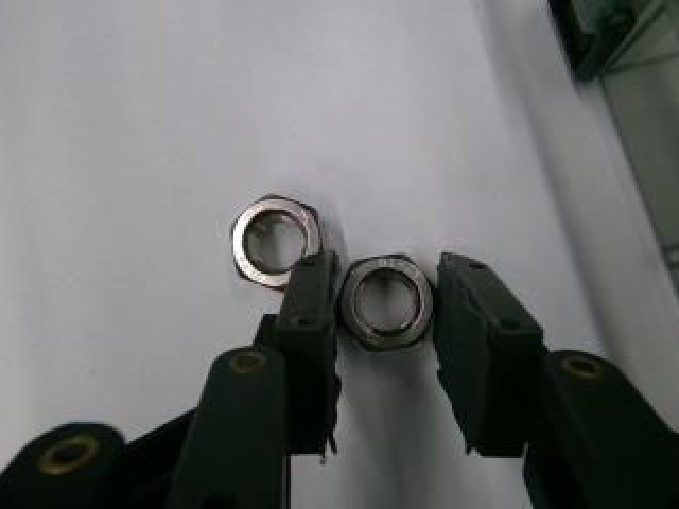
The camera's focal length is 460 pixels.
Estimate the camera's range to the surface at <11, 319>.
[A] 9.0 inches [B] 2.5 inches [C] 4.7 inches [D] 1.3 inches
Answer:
C
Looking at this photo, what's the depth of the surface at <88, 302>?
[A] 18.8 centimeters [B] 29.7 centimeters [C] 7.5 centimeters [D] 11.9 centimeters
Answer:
D
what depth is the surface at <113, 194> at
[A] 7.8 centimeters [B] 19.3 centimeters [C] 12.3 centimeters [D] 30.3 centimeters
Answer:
C
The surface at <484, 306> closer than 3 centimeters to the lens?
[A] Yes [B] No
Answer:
B
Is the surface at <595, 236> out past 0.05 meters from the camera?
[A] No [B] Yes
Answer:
B
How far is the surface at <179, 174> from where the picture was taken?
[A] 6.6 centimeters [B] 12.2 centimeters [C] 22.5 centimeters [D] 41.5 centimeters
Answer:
B
